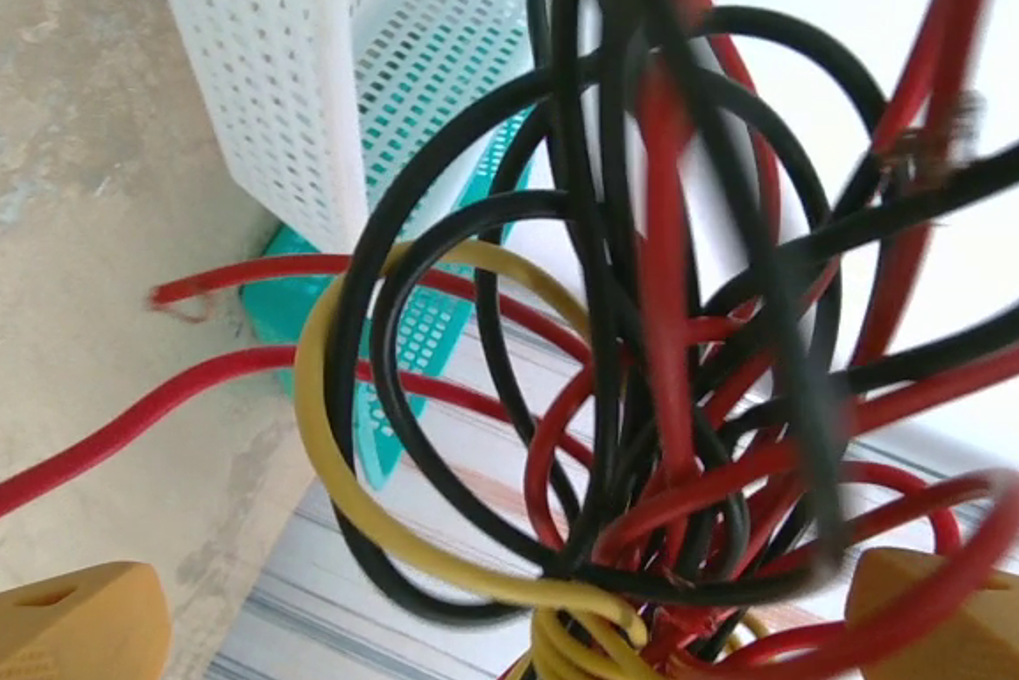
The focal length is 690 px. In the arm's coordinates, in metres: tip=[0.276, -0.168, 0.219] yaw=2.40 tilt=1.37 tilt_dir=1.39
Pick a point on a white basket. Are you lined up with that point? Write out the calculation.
White basket: at (341, 32)
Where the gripper would land, going straight down: left of the picture
Error right in the picture ~ 0.110 m
Error up in the picture ~ -0.088 m
Picture right, in the arm's axes = (cos(yaw), sin(yaw)) = (cos(2.40), sin(2.40)) = (-0.737, 0.675)
Picture up, in the arm's axes = (-sin(yaw), cos(yaw)) = (-0.675, -0.737)
Move = error right * picture right + error up * picture up = 0.110 * (-0.737, 0.675) + (-0.088) * (-0.675, -0.737) = (-0.022, 0.139) m
New position = tip + move = (0.276, -0.168) + (-0.022, 0.139) = (0.254, -0.029) m
Length of the move = sqrt((-0.022)**2 + 0.139**2) = 0.141 m
Lined up (within 0.02 m)? 0.141 >= 0.02, so no
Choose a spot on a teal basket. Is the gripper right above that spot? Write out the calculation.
Teal basket: at (278, 306)
Where the gripper would land, going straight down: left of the picture
Error right in the picture ~ 0.041 m
Error up in the picture ~ -0.318 m
Picture right, in the arm's axes = (cos(yaw), sin(yaw)) = (cos(2.40), sin(2.40)) = (-0.737, 0.675)
Picture up, in the arm's axes = (-sin(yaw), cos(yaw)) = (-0.675, -0.737)
Move = error right * picture right + error up * picture up = 0.041 * (-0.737, 0.675) + (-0.318) * (-0.675, -0.737) = (0.184, 0.262) m
New position = tip + move = (0.276, -0.168) + (0.184, 0.262) = (0.460, 0.094) m
Length of the move = sqrt(0.184**2 + 0.262**2) = 0.320 m
Lined up (within 0.02 m)? 0.320 >= 0.02, so no
